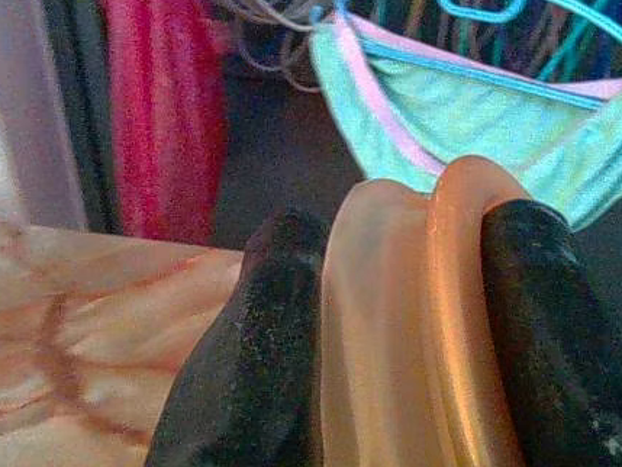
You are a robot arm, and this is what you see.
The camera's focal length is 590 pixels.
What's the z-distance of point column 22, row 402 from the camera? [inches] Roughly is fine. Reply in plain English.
11 inches, roughly.
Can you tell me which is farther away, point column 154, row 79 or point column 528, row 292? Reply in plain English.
Farther: point column 154, row 79
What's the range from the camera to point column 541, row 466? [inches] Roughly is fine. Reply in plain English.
It's roughly 2 inches from the lens.
